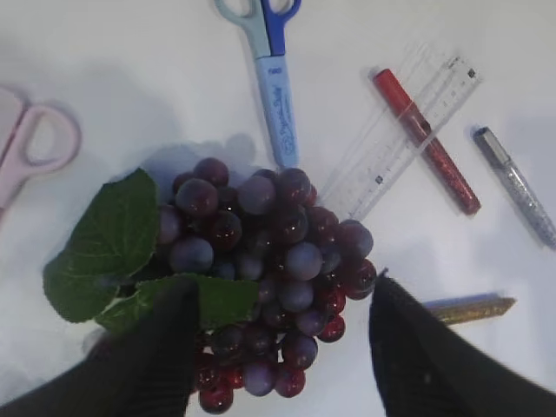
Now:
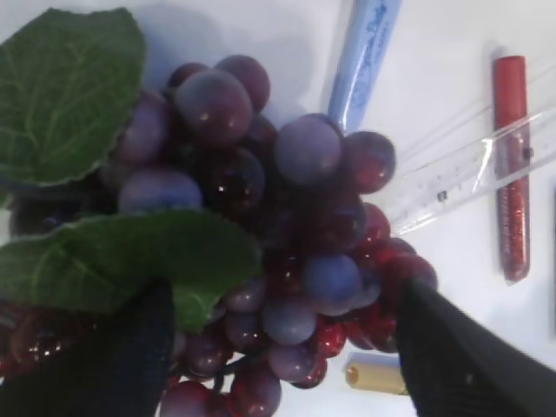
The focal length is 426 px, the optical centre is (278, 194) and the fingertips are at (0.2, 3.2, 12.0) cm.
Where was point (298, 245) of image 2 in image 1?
[279, 246]
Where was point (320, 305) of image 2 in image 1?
[301, 275]
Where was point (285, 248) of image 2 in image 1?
[271, 252]
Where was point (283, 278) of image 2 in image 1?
[280, 270]
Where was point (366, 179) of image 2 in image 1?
[294, 195]
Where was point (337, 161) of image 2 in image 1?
[274, 193]
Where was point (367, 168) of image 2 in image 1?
[293, 189]
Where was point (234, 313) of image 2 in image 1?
[264, 305]
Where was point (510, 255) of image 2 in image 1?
[458, 197]
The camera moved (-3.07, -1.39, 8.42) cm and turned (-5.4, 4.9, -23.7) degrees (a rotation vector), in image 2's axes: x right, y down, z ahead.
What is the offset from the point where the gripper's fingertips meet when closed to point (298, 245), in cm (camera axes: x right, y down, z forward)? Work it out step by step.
Same point in image 1: (279, 246)
Lens distortion: small
With the camera's turn undone = (279, 246) rotated by (5.4, -4.9, 23.7) degrees = (231, 195)
Shift in x = 231 - 298 = -67 px
Pixels from centre = 231 - 278 = -47 px
Depth = (focal length × move right - pixels from centre × move ahead) / shift = (426 × (-3.07) - (-47) × 8.42) / (-67) = (-1307.82 - (-395.74)) / (-67) = -912.08 / (-67) = 13.6 cm
Right of the camera = (x - centre x) × depth / focal length = (298 - 278) × 13.6 / 426 = 0.6 cm
Down from the camera = (y - centre y) × depth / focal length = (245 - 194) × 13.6 / 426 = 1.6 cm
From the fingertips = (right, down, depth) - fingertips = (0.6, 1.6, 13.6) - (0.2, 3.2, 12.0) = (0.4, -1.6, 1.6) cm
Between the fingers? no
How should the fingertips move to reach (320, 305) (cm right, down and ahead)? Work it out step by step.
Same point in image 1: (301, 275)
Lens distortion: small
With the camera's turn undone = (301, 275) rotated by (5.4, -4.9, 23.7) degrees = (240, 230)
Shift in x = 240 - 320 = -80 px
Pixels from centre = 240 - 278 = -38 px
Depth = (focal length × move right - pixels from centre × move ahead) / shift = (426 × (-3.07) - (-38) × 8.42) / (-80) = (-1307.82 - (-319.96)) / (-80) = -987.86 / (-80) = 12.3 cm
Right of the camera = (x - centre x) × depth / focal length = (320 - 278) × 12.3 / 426 = 1.2 cm
Down from the camera = (y - centre y) × depth / focal length = (305 - 194) × 12.3 / 426 = 3.2 cm
From the fingertips = (right, down, depth) - fingertips = (1.2, 3.2, 12.3) - (0.2, 3.2, 12.0) = (1.0, 0.0, 0.3) cm
Between the fingers? yes
